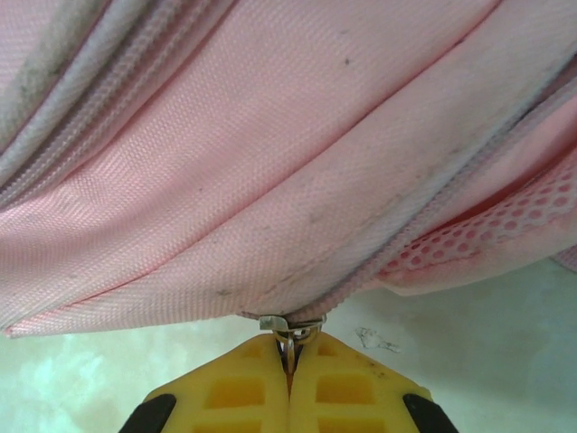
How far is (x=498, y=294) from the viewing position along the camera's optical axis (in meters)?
0.120

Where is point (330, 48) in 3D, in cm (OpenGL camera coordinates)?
(0.8, 3.0, -6.4)

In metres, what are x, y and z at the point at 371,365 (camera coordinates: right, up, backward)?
(0.017, -0.031, -0.073)

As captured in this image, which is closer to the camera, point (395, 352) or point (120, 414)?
point (395, 352)

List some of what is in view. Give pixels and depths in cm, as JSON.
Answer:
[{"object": "backpack", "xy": [270, 163], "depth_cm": 7.1}]

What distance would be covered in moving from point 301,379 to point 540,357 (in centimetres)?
9.4

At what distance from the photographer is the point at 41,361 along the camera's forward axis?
0.570 ft

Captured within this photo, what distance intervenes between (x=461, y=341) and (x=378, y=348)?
2.9cm

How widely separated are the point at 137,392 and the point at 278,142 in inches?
5.60

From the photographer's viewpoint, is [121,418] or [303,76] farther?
[121,418]

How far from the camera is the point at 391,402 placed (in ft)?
0.196

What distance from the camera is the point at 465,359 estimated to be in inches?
4.75

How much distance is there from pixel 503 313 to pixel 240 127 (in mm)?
108

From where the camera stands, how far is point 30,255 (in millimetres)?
80

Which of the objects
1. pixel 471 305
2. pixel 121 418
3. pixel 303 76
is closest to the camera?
pixel 303 76

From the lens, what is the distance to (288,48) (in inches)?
2.54

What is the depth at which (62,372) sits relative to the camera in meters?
0.169

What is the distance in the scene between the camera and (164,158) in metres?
0.072
